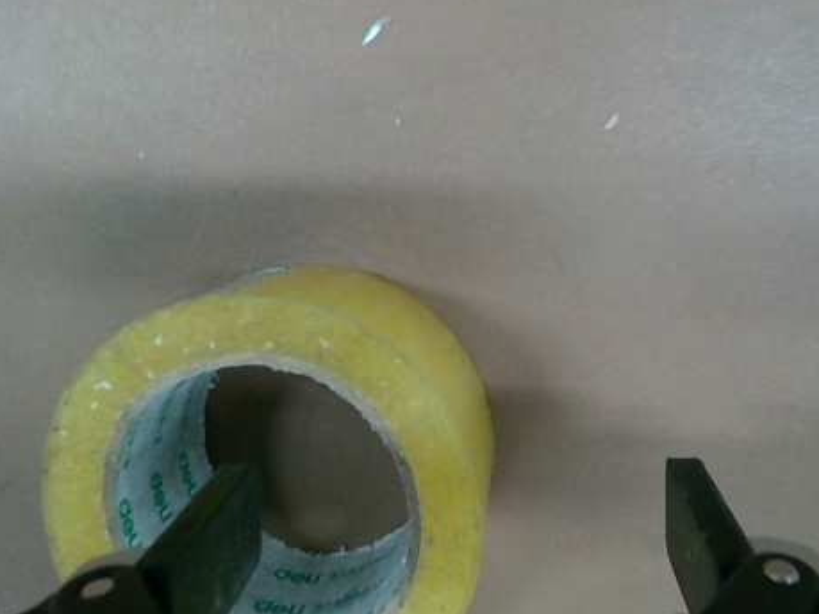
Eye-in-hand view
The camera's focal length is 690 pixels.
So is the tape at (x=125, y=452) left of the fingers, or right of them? Left
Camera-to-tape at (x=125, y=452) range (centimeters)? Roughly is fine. 16 centimetres
